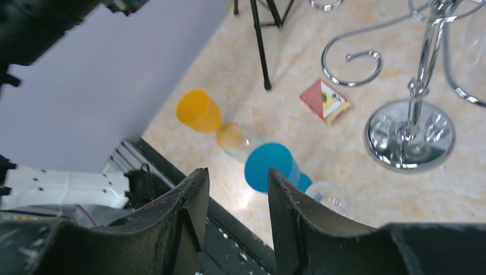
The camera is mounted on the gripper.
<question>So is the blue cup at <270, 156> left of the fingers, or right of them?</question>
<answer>right</answer>
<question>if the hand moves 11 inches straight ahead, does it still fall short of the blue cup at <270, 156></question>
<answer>no</answer>
